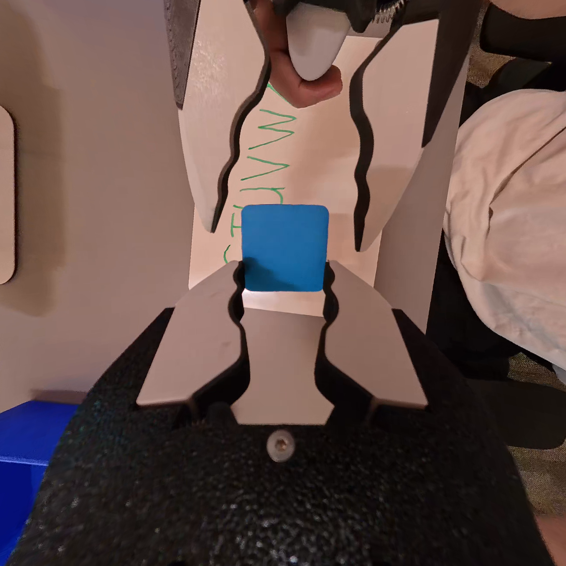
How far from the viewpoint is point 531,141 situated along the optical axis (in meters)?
0.303

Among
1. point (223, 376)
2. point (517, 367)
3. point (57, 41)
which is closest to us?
point (223, 376)

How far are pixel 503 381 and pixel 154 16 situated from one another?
65.8cm

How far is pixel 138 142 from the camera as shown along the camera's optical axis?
292mm

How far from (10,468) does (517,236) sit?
0.719 metres

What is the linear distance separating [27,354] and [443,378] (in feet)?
1.574

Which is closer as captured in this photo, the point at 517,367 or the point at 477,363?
the point at 477,363

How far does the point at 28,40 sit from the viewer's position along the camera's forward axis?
287mm

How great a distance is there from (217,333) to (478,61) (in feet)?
4.501

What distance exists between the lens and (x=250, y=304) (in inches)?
11.94

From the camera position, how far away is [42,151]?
0.299 m

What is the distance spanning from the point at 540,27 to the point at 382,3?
0.419 m

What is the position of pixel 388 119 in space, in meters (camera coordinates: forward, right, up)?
(0.099, 0.044, 0.068)

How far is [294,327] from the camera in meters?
0.304

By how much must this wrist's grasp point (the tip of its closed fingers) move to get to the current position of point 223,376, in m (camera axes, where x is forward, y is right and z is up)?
(-0.076, -0.016, -0.037)

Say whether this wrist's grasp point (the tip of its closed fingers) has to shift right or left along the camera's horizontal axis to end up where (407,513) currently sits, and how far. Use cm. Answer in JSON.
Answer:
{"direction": "right", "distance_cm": 2.2}

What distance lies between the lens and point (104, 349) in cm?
32.1

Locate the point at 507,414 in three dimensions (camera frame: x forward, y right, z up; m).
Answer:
(0.348, 0.328, -0.192)

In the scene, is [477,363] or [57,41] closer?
[57,41]

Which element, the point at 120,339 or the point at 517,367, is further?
the point at 517,367

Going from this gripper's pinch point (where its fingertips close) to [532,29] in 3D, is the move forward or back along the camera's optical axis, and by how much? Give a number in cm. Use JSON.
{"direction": "forward", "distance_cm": 15.8}

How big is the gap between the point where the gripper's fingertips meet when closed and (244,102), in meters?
0.080

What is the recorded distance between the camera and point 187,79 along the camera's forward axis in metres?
0.093

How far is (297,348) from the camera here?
30.7 centimetres

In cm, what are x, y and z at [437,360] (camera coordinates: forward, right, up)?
(7.1, 4.6, -2.3)

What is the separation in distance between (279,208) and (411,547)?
12.7cm

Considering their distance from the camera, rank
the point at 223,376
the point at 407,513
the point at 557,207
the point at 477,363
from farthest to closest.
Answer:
the point at 477,363
the point at 557,207
the point at 223,376
the point at 407,513
